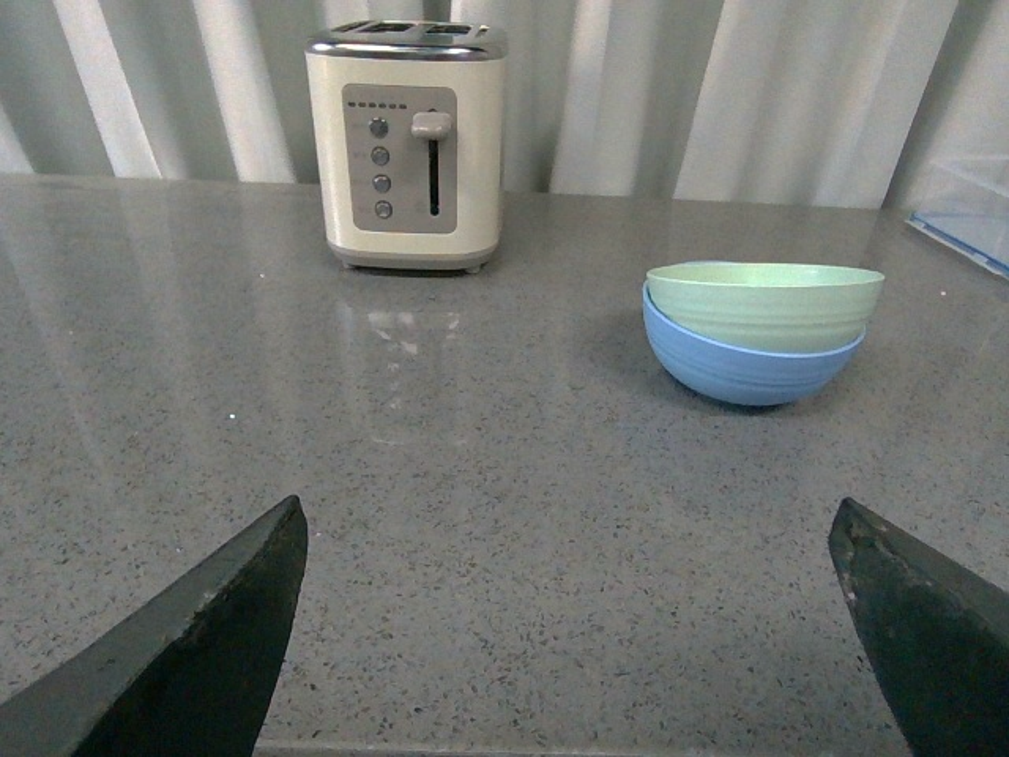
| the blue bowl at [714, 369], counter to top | 2 inches |
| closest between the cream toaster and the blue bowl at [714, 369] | the blue bowl |
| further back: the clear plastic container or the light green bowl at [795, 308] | the clear plastic container |
